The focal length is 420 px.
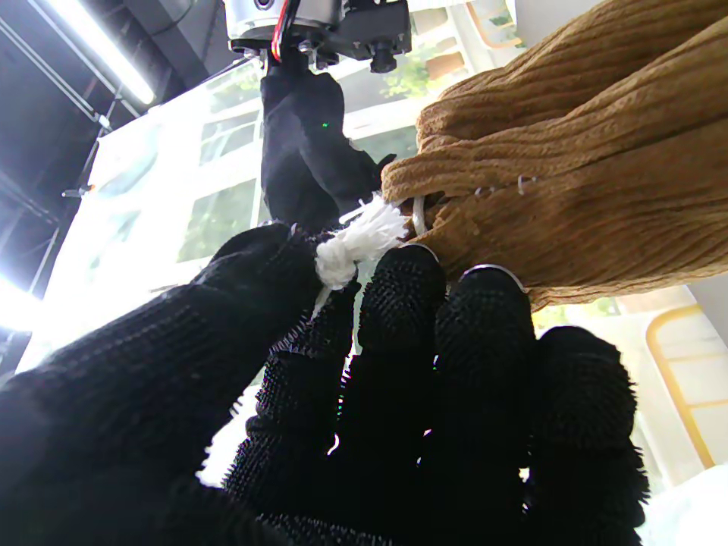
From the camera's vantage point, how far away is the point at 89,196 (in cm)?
104.6

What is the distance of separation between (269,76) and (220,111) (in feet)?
2.94

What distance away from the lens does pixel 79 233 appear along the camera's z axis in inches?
37.70

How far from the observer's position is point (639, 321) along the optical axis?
0.49 meters

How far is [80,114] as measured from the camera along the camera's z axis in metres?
3.01

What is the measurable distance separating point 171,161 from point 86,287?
35.9 cm

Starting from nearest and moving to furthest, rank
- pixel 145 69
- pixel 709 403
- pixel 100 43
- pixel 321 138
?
1. pixel 321 138
2. pixel 709 403
3. pixel 100 43
4. pixel 145 69

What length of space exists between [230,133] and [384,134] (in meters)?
0.40

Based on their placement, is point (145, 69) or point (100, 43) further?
point (145, 69)

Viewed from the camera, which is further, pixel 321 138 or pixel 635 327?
pixel 635 327

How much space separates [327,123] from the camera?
0.25 meters

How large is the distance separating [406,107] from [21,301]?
6.534 ft

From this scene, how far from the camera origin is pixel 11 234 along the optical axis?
2.23m

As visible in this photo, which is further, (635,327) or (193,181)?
(193,181)

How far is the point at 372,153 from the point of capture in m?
0.78

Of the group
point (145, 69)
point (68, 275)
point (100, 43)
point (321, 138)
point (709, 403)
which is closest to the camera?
point (321, 138)

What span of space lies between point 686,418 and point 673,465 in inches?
2.02

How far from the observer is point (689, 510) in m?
0.39

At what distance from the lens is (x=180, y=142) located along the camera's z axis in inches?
41.01

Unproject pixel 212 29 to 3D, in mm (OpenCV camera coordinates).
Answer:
(-1299, -2083, 3577)

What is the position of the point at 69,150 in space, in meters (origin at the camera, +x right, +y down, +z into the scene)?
(-2.025, -0.840, 2.795)

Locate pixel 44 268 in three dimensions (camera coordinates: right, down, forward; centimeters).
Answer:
(-177.9, -2.4, 223.2)

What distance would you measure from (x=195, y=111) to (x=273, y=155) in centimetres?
100.5
